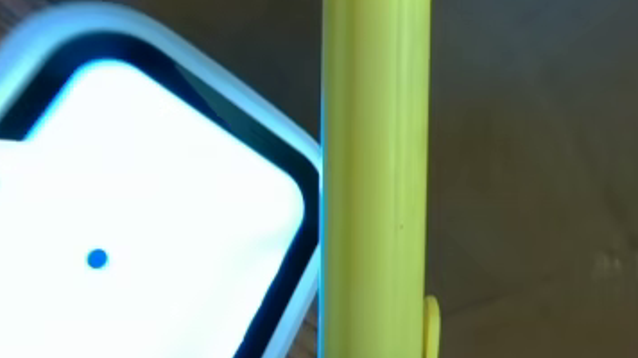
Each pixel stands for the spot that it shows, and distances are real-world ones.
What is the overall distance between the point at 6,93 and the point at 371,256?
0.085 meters

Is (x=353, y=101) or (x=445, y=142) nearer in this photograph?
(x=353, y=101)

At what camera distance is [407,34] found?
7.3 centimetres

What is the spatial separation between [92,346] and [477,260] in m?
0.142

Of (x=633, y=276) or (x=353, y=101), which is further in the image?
(x=633, y=276)

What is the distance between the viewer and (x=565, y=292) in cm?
20.5

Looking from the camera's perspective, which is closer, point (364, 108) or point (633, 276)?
point (364, 108)

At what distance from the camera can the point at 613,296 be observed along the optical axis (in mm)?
196

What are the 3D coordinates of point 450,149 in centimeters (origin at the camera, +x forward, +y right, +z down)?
(19.3, 4.5, -1.0)

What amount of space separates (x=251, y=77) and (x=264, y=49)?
0.014 m

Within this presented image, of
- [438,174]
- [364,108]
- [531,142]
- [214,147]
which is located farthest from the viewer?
[438,174]

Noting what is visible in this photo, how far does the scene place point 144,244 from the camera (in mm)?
128

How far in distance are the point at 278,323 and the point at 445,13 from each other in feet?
0.324

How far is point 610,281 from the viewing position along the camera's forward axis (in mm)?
193

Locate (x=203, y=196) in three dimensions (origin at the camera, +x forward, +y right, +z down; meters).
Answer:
(0.135, -0.026, 0.004)

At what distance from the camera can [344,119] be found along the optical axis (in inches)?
2.93

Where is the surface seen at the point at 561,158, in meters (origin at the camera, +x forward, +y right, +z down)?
(0.175, 0.076, -0.007)

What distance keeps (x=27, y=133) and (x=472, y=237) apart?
5.84 inches

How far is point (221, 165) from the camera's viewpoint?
13.8cm

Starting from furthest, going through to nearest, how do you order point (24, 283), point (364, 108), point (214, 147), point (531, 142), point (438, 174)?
point (438, 174)
point (531, 142)
point (214, 147)
point (24, 283)
point (364, 108)

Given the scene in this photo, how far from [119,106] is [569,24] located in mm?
115

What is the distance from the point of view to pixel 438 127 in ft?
0.627

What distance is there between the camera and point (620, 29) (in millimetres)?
146
